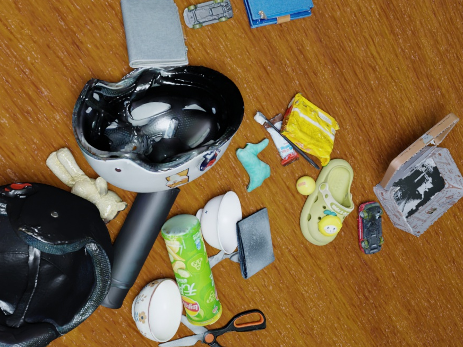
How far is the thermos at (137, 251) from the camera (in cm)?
88.6
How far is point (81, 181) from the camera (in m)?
0.821
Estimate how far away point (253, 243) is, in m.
0.973
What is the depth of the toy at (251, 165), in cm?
97.3
